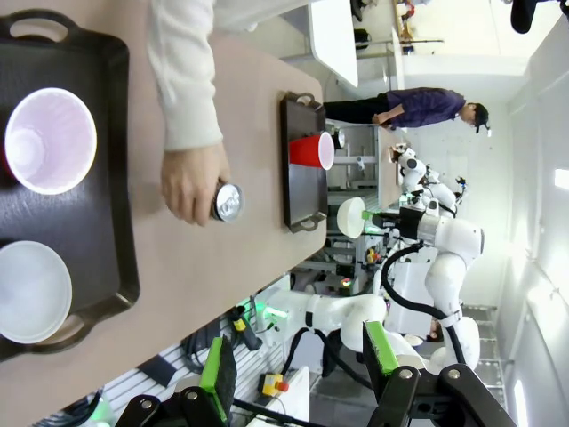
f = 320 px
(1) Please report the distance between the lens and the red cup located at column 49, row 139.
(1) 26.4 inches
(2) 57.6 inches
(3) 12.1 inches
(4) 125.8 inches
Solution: (3)
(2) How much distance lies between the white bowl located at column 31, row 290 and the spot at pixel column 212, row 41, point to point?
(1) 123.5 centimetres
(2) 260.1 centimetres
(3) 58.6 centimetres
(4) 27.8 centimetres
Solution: (3)
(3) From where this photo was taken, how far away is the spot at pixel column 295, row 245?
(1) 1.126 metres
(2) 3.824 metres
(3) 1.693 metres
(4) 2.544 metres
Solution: (1)
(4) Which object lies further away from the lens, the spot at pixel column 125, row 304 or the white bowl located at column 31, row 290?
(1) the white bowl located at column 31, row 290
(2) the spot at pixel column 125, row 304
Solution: (2)
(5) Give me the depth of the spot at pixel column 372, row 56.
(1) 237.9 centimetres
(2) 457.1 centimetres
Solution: (2)
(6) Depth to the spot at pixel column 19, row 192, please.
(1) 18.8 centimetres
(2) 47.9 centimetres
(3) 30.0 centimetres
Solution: (3)
